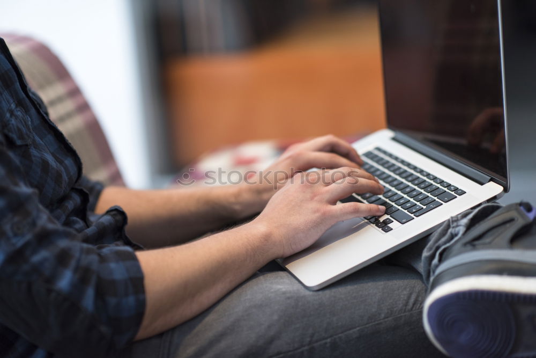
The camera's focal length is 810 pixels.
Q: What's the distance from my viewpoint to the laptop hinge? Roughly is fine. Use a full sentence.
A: The range from the camera to the laptop hinge is 106 centimetres.
